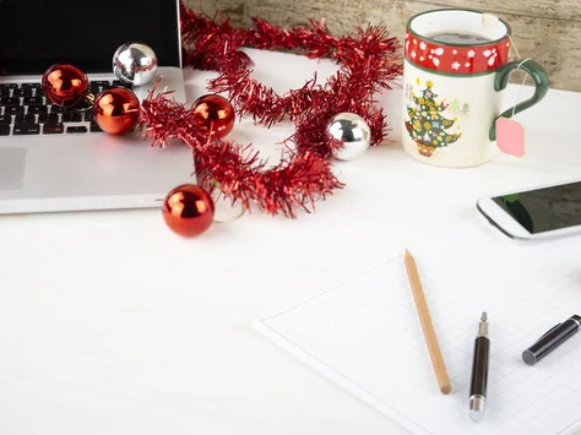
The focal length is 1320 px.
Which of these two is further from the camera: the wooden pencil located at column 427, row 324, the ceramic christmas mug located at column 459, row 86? ceramic christmas mug
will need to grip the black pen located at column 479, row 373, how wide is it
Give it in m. 0.010
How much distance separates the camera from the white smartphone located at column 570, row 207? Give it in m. 0.965
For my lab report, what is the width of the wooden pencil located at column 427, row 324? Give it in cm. 0.7
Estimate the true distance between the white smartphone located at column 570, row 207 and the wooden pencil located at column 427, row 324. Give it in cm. 18.2
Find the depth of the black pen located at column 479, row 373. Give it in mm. 803
